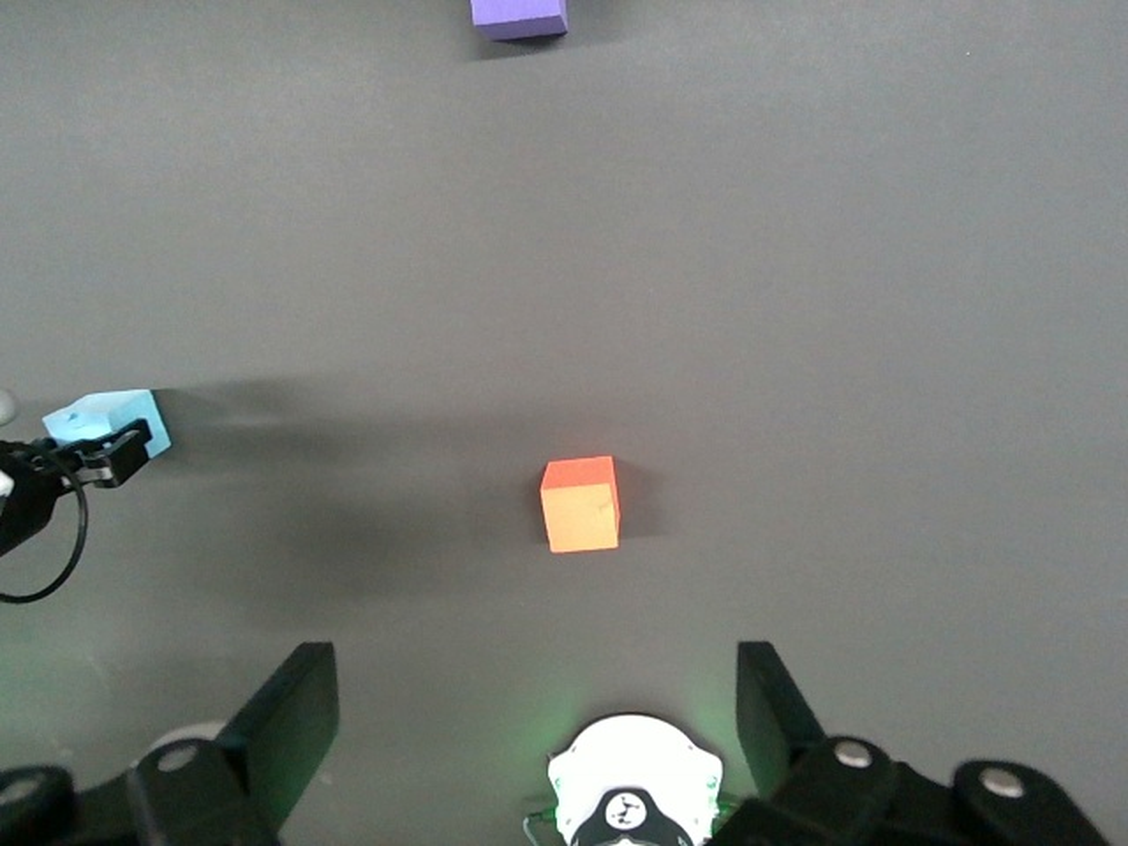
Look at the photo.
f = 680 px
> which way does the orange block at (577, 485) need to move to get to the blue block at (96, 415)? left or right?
left
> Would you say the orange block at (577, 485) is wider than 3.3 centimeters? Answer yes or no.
yes
